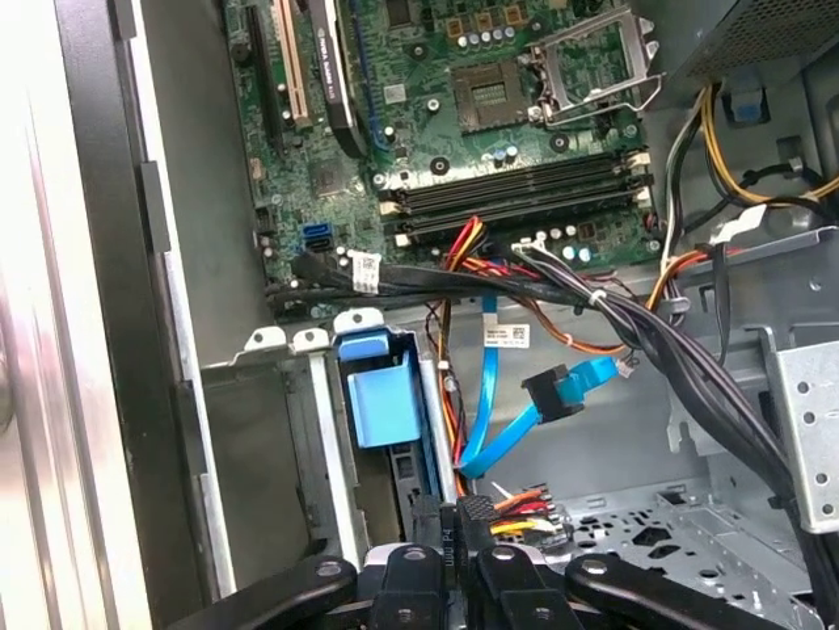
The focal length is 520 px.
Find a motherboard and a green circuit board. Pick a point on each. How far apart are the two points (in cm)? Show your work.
Motherboard: pixel (400, 118), depth ~ 32.6 cm
Green circuit board: pixel (409, 64), depth ~ 32.7 cm
Offset across the image ~ 3.5 cm
Depth offset = 32.7 - 32.6 = 0.1 cm
Distance = sqrt(offset across the image**2 + depth offset**2) = sqrt(3.5**2 + 0.1**2) = 3.5 cm
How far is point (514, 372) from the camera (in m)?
0.333
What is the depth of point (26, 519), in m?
0.354
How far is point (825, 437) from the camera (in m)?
0.168
